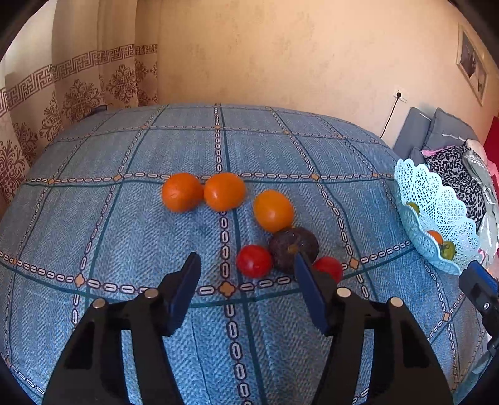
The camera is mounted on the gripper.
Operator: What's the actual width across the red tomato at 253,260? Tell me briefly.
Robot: Somewhere near 1.1 inches.
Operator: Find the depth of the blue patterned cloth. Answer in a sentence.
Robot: I'd estimate 5.4 inches.
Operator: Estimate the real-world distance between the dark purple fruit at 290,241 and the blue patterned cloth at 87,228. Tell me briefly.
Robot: Looks like 7.5 inches.
